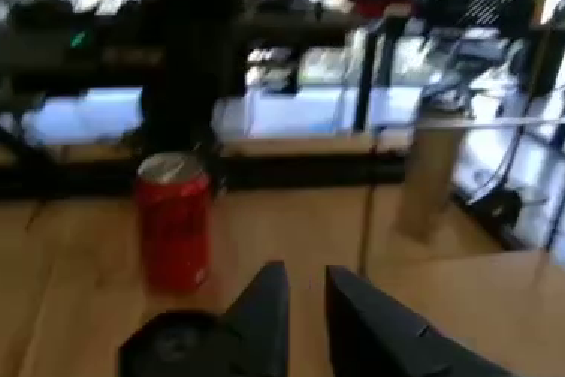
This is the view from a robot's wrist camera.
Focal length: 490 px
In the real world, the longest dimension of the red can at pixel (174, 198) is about 13.0 cm.
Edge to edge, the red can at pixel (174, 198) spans 6.1 cm.
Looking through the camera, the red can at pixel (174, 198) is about 41.4 cm away.
